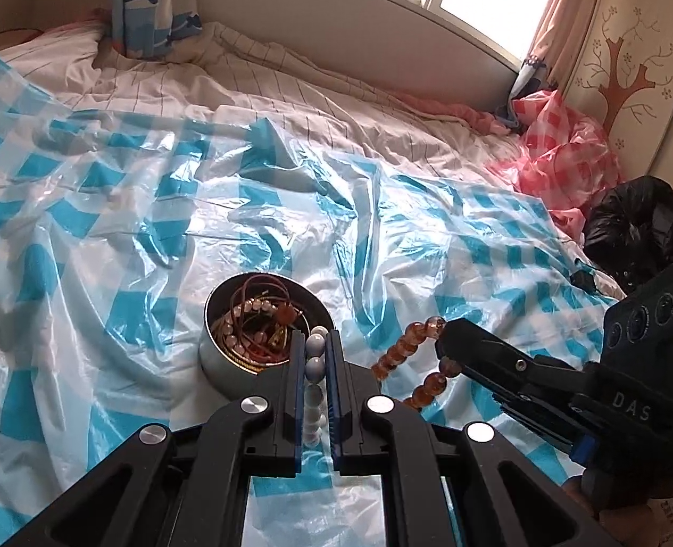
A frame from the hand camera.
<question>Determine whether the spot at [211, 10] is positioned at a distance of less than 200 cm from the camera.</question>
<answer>yes</answer>
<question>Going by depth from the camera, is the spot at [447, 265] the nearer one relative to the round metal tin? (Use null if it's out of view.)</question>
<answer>no</answer>
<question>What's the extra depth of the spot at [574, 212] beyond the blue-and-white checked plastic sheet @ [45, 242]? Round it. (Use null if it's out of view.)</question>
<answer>My estimate is 60 cm.</answer>
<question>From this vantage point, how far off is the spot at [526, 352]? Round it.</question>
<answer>Estimated at 34 cm.</answer>
